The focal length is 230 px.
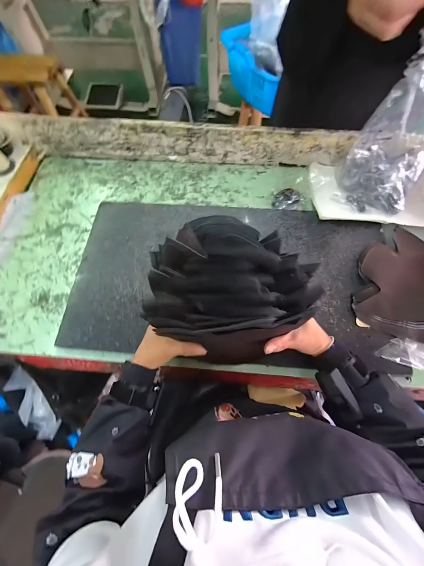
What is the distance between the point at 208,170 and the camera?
2.060 feet

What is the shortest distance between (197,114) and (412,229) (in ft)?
7.03

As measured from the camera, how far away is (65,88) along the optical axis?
1.50 metres

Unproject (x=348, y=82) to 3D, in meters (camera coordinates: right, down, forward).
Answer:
(0.280, -0.412, 0.482)

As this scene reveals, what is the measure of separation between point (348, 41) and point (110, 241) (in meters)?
0.61

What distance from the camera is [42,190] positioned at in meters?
0.61

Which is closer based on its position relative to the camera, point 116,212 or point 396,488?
point 396,488

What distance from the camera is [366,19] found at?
0.28 meters

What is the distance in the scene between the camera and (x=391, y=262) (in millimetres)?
450

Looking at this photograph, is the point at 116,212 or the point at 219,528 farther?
the point at 116,212

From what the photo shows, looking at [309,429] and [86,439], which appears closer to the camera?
[309,429]

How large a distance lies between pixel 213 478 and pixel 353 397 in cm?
22.4

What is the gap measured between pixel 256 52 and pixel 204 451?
1.52 meters

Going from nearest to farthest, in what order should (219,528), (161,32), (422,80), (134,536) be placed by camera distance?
(219,528) < (134,536) < (422,80) < (161,32)

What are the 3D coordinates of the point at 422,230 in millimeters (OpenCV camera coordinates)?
(477, -119, 532)

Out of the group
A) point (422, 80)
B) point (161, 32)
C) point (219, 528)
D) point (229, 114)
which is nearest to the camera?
point (219, 528)

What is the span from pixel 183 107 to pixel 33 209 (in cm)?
157.7

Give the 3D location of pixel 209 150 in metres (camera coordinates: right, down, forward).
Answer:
(-0.006, -0.341, 0.604)

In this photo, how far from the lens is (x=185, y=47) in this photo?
4.885ft

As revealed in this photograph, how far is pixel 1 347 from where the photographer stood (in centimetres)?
45.9

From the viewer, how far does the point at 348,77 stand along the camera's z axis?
1.567 ft

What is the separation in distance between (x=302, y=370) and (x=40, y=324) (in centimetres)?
51.7

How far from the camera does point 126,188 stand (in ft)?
2.00
